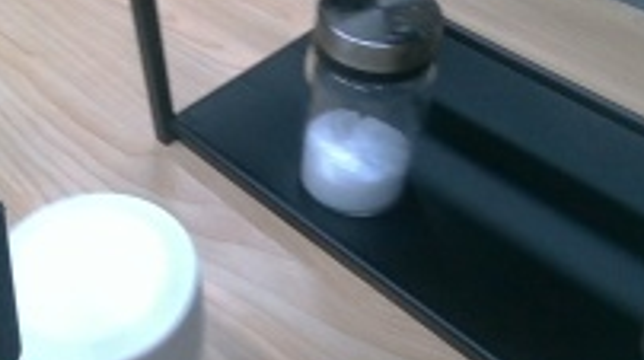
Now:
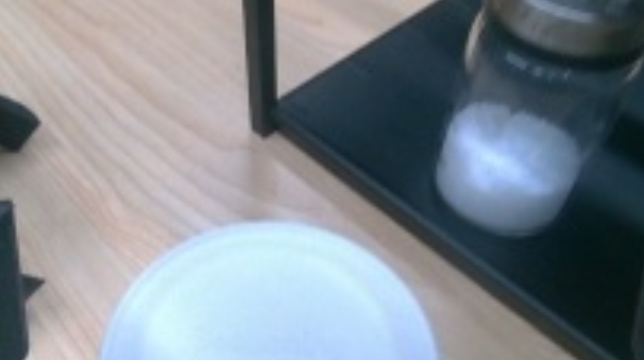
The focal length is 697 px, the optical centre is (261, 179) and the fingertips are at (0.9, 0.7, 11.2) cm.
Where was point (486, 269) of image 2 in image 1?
[333, 243]
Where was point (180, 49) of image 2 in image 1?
[98, 72]
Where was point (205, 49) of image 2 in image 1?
[120, 72]
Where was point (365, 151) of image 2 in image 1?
[245, 153]
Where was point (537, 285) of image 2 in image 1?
[373, 254]
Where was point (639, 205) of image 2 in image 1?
[461, 186]
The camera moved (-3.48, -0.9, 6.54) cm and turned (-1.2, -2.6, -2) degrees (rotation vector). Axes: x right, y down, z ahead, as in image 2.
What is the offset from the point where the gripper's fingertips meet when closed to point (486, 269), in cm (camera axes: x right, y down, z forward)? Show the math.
In image 1: (333, 243)
Lens distortion: small
Corrected for the turn = (333, 243) rotated by (1.2, 2.6, 2) degrees = (363, 232)
Shift in x = 363 - 486 = -123 px
Pixels from centre = 363 - 261 = 102 px
Depth = (focal length * move right - pixels from centre * move ahead) / shift = (697 * (-3.48) - 102 * 6.54) / (-123) = (-2425.56 - 667.08) / (-123) = -3092.64 / (-123) = 25.1 cm
Right of the camera = (x - centre x) * depth / focal length = (486 - 261) * 25.1 / 697 = 8.1 cm
Down from the camera = (y - centre y) * depth / focal length = (269 - 179) * 25.1 / 697 = 3.2 cm
Offset = (right, down, depth) - fingertips = (8.1, 3.2, 25.1) - (0.9, 0.7, 11.2) = (7.2, 2.5, 13.9) cm
If I closed now, would that point be between the fingertips? no
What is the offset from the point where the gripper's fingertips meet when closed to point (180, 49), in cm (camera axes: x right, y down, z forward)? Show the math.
In image 1: (98, 72)
Lens distortion: small
Corrected for the turn = (98, 72) rotated by (1.2, 2.6, 2) degrees = (135, 53)
Shift in x = 135 - 180 = -45 px
Pixels from centre = 135 - 261 = -126 px
Depth = (focal length * move right - pixels from centre * move ahead) / shift = (697 * (-3.48) - (-126) * 6.54) / (-45) = (-2425.56 - (-824.04)) / (-45) = -1601.52 / (-45) = 35.6 cm
Right of the camera = (x - centre x) * depth / focal length = (180 - 261) * 35.6 / 697 = -4.1 cm
Down from the camera = (y - centre y) * depth / focal length = (49 - 179) * 35.6 / 697 = -6.6 cm
Offset = (right, down, depth) - fingertips = (-4.1, -6.6, 35.6) - (0.9, 0.7, 11.2) = (-5.0, -7.3, 24.4) cm
If I closed now, would that point be between the fingertips? no
